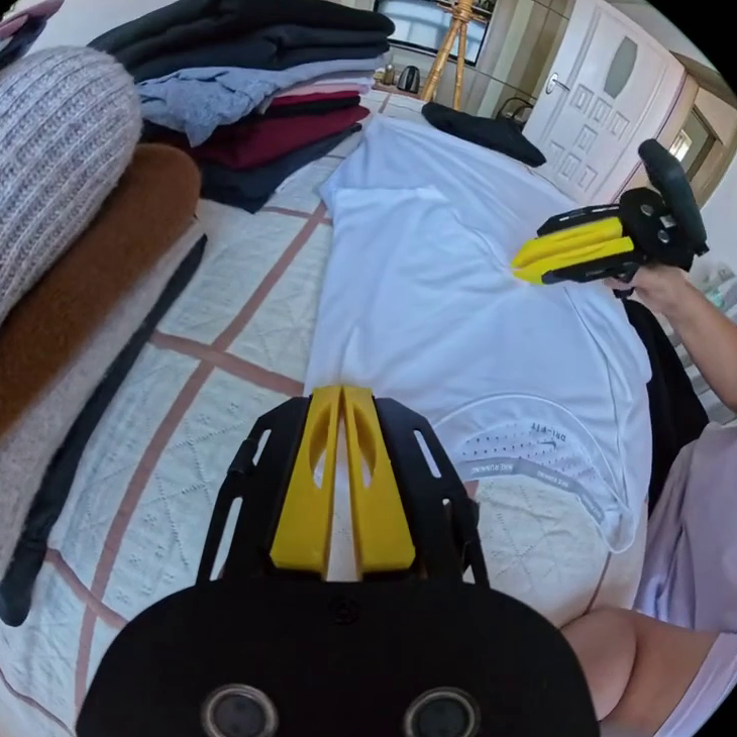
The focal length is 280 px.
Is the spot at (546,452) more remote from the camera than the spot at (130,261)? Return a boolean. true
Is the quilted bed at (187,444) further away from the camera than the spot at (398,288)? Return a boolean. false
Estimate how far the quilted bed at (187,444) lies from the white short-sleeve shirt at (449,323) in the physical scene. 23.1 cm
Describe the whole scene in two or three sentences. A white Nike shirt is spread out on a quilted bed cover, with stacks of folded clothes beside it. Two black grippers with yellow jaws are in view, one at the front and one held by a person on the right. A white door stands in the background.
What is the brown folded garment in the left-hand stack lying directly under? It is under a grey ribbed knit garment.
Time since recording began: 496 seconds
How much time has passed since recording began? 496 seconds
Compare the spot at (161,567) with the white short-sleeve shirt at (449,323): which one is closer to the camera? the spot at (161,567)
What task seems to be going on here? Folding laundry
